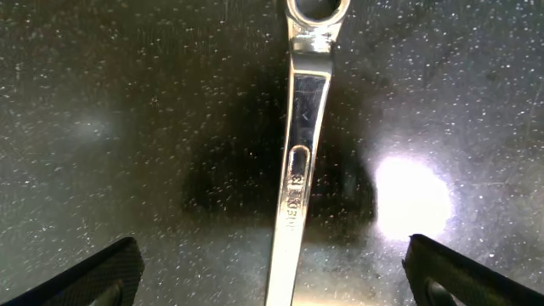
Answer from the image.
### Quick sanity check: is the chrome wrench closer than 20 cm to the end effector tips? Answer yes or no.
yes

